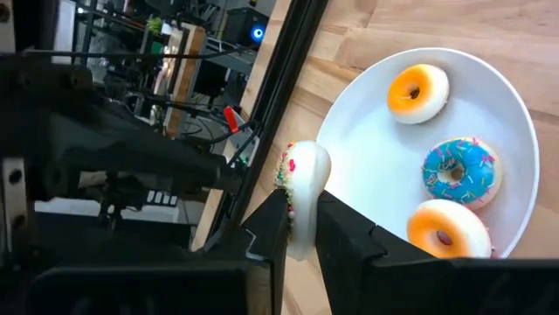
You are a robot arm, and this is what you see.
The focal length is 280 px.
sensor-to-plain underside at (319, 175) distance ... 10.1 cm
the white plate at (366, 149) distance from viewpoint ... 27.8 cm
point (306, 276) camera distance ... 32.1 cm
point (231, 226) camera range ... 48.7 cm
